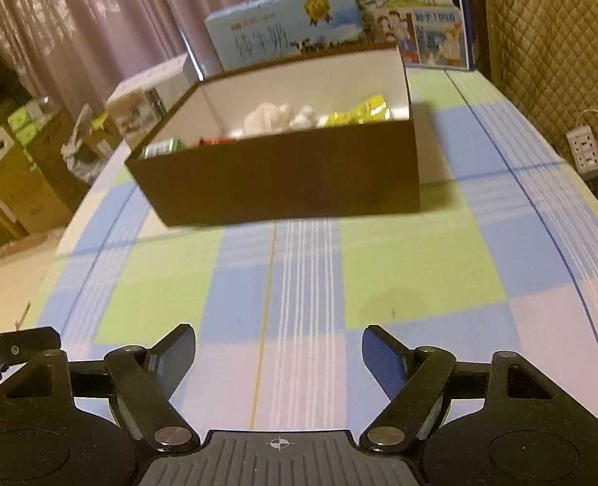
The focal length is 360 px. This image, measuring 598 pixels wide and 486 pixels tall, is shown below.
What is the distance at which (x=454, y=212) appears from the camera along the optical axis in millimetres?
367

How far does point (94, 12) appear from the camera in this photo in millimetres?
1237

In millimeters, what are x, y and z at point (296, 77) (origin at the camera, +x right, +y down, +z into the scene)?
(-2, -260, 529)

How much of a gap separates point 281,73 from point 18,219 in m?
1.263

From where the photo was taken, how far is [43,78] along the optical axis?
1.450m

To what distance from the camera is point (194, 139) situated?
0.554 meters

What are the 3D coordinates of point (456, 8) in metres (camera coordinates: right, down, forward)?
(0.280, -0.408, 0.494)

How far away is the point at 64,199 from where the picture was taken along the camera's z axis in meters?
1.139

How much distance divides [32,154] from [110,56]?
2.389 ft

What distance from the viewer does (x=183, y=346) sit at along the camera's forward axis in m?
0.110

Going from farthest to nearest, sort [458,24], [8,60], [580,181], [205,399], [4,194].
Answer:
[8,60] → [4,194] → [458,24] → [580,181] → [205,399]

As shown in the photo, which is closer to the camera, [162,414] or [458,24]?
[162,414]

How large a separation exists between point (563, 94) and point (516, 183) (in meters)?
0.547

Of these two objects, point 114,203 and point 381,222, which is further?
point 114,203

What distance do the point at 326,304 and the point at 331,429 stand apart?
0.388 feet

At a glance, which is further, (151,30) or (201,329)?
(151,30)

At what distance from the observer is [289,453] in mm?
53

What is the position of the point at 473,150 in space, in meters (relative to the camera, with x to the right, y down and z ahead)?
(0.229, -0.120, 0.427)

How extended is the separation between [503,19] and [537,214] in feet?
1.711

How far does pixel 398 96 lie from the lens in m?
0.519

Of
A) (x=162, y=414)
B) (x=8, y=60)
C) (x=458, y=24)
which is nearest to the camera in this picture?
(x=162, y=414)

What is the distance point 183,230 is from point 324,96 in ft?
0.985

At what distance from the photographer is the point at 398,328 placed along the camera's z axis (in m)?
0.295
